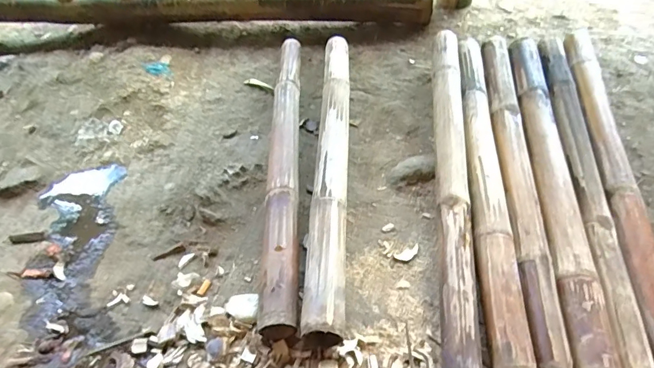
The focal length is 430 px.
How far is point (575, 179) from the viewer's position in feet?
2.191

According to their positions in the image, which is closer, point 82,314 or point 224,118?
point 82,314

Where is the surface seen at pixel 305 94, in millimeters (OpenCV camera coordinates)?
(-45, -189, 908)

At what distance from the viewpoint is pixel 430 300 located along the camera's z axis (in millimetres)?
593

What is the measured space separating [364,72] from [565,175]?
0.452 meters

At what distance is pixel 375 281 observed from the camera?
616mm

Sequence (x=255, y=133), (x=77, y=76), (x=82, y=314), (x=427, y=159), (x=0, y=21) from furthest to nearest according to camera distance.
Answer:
(x=0, y=21)
(x=77, y=76)
(x=255, y=133)
(x=427, y=159)
(x=82, y=314)

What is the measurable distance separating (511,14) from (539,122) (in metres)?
0.408

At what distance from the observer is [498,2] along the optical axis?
1.043 m

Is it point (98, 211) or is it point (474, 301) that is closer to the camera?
point (474, 301)

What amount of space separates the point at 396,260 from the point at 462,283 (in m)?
0.111

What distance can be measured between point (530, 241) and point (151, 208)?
0.602 meters

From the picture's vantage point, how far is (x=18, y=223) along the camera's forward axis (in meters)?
0.751

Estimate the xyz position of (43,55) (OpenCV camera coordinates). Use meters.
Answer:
(-0.693, -0.314, 1.056)

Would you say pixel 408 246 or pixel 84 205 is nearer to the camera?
pixel 408 246

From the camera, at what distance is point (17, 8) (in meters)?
1.082

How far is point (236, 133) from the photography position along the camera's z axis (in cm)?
84.9

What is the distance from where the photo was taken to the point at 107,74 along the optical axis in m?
0.967

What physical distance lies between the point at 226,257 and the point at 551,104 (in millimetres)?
616

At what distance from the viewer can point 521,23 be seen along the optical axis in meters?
0.984

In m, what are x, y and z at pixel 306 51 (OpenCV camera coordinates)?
(-0.049, -0.309, 1.008)

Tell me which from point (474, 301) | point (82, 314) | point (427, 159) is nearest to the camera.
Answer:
point (474, 301)

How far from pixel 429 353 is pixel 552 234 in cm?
24.4
